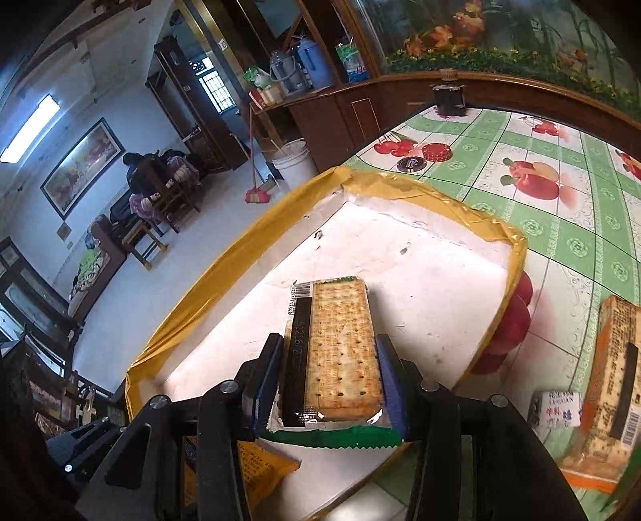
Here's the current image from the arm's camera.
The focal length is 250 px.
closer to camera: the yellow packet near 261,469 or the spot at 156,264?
yellow packet near 261,469
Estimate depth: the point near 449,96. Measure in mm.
308
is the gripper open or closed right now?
it's open, with its two fingers apart on either side of a pack.
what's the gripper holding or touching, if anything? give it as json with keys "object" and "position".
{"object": "clear pack of crackers with a green edge", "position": "between the two fingers"}
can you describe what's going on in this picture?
it's a wide fisheye view of a room, with a black gripper reaching over a table with a green and white fruit-print cover. a pack of crackers is in front of the gripper, over a shallow white box with yellow edges, and more packaged items sit on the right. in the background there's someone sitting on a chair, a framed picture on the wall, a red broom and a white bucket.
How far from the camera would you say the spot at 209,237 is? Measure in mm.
2109
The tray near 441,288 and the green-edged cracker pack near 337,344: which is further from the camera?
tray
